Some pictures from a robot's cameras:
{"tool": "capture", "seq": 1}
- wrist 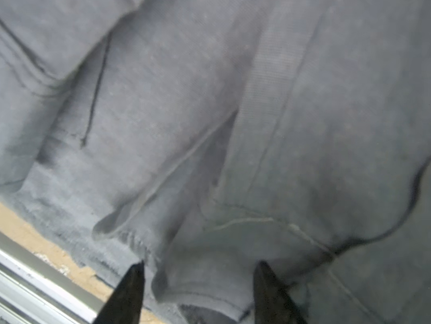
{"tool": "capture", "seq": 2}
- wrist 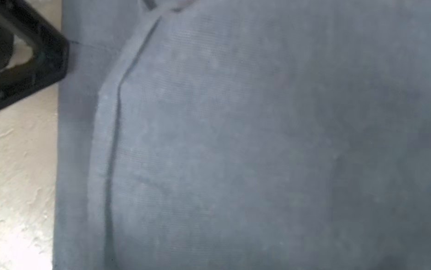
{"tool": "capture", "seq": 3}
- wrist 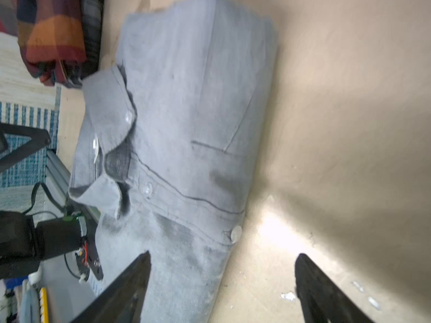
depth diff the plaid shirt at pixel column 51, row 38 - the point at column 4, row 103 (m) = -0.196
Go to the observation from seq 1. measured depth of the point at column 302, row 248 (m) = 0.090
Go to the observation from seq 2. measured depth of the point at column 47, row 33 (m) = 0.103
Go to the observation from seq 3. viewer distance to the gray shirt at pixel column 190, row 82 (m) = 0.113
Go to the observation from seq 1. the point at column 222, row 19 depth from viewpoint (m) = 0.073
